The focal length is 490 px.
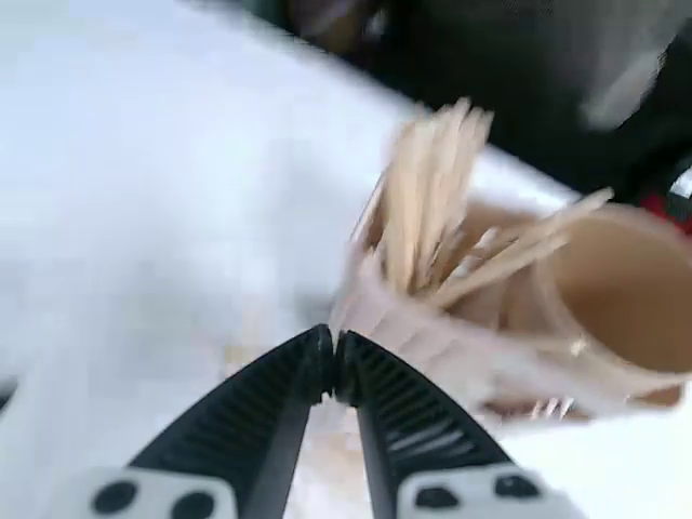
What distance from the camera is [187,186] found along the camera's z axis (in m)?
0.391

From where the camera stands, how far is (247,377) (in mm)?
110

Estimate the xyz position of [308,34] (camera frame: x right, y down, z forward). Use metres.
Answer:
(-0.118, -0.556, 1.205)

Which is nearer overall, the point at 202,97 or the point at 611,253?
the point at 611,253

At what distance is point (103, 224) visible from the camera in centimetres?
36.2

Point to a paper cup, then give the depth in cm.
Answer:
[622,291], 23.7 cm

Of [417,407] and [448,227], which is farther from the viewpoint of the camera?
[448,227]

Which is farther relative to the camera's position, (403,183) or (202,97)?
(202,97)

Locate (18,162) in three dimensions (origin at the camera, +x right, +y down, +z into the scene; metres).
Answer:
(-0.259, -0.075, 0.374)

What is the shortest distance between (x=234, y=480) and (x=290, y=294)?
0.281 metres

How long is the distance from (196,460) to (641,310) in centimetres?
21.7

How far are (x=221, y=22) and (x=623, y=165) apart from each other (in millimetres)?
533

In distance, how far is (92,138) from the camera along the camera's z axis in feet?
1.305

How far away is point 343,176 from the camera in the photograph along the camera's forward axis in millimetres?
424

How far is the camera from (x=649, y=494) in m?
0.333

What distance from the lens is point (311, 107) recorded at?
0.457 metres

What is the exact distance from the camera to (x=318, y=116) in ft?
1.487

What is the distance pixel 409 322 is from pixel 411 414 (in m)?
0.104

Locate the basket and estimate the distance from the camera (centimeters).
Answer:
(431, 345), 21.1 centimeters
